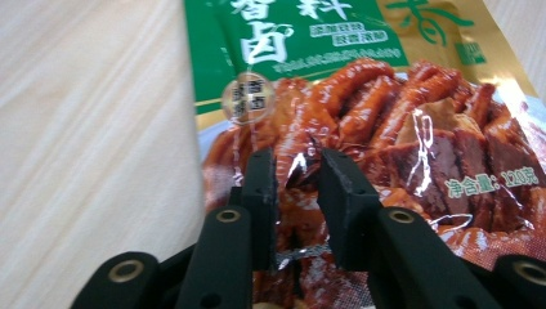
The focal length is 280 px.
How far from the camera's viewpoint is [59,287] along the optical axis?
11.4 centimetres

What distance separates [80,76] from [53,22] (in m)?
0.043

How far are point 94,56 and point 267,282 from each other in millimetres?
146

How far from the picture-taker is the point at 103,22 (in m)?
0.158

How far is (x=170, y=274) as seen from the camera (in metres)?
0.064

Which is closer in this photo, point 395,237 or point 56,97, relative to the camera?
point 395,237

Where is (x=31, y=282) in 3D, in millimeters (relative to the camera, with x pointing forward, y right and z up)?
(115, -100, -53)

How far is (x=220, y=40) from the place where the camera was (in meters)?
0.140

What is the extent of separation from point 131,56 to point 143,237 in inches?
3.79

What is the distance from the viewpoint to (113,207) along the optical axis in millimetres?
125

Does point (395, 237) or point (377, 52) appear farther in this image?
point (377, 52)

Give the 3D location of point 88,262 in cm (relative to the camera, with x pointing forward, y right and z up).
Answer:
(11.7, -7.8, -4.5)

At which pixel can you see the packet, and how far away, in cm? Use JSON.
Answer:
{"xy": [359, 83], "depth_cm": 12.8}

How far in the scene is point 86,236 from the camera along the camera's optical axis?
0.396ft

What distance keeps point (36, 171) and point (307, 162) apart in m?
0.126

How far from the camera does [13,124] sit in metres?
0.138

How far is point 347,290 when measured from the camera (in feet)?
0.341

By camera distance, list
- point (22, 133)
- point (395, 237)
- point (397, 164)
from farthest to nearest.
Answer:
point (22, 133) > point (397, 164) > point (395, 237)
